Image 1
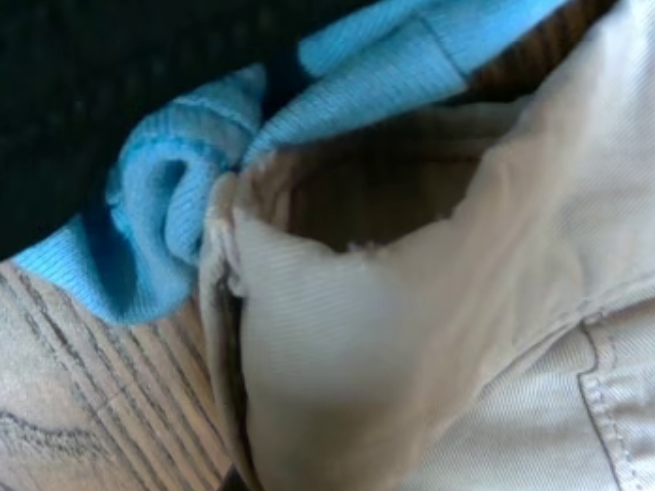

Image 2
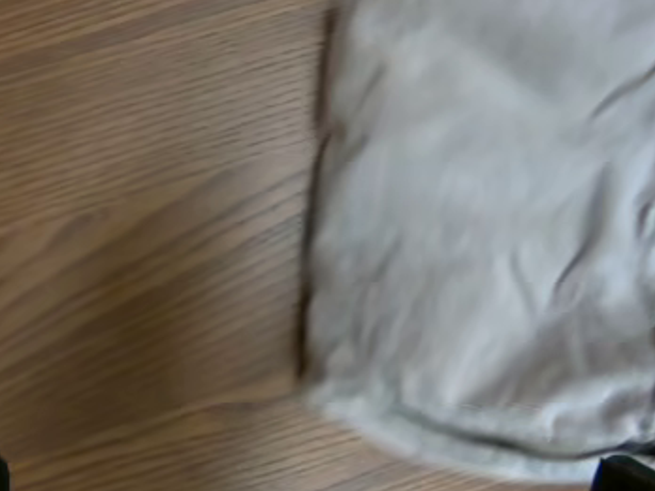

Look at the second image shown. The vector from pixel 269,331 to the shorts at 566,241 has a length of 18.5 cm.
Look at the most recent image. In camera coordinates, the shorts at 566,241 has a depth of 37.3 cm.
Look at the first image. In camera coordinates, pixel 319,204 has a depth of 8.7 cm.
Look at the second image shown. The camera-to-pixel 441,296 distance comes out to 36.4 cm.
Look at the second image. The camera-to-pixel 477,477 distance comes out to 37.0 cm.
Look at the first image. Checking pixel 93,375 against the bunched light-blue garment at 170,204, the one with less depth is the bunched light-blue garment at 170,204.
